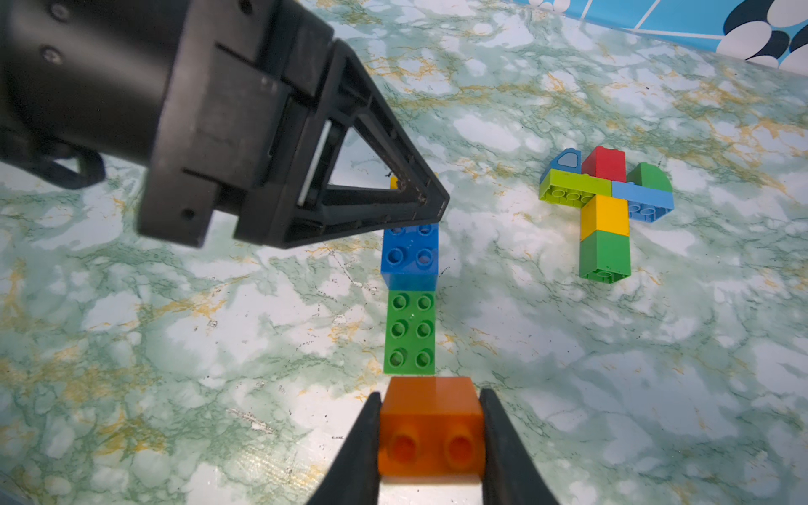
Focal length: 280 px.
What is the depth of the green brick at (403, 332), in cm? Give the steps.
True size ≈ 3.0 cm
Endpoints: (385, 332), (434, 333)
Size in pixels = √((434 - 385)² + (333 - 332)²) = 49 px
Depth = focal length × true size / size in pixels = 280 × 3.0 / 49 = 17.1 cm
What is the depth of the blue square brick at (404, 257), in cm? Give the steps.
True size ≈ 3.1 cm
Endpoints: (382, 257), (438, 257)
Size in pixels = 438 - 382 = 56 px
Depth = focal length × true size / size in pixels = 280 × 3.1 / 56 = 15.5 cm
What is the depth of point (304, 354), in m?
0.260
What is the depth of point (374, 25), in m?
0.426
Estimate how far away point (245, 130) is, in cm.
6.9
